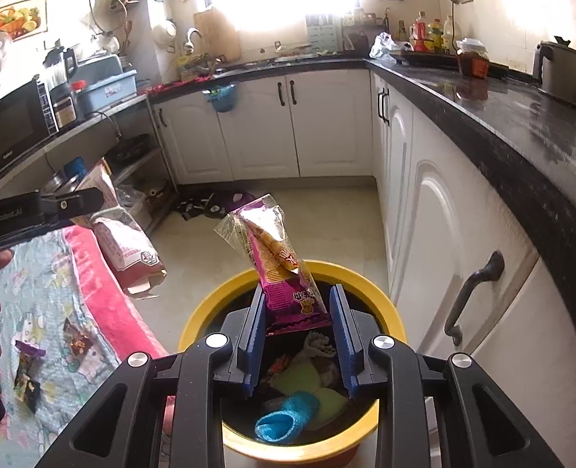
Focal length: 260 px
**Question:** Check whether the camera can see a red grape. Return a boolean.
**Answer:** False

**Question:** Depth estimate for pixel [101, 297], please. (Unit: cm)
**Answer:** 31.1

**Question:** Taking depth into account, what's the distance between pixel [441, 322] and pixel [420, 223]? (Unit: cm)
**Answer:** 19.6

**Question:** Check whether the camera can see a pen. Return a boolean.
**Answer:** False

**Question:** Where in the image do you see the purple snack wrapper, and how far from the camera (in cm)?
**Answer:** [281, 262], 12.2 cm

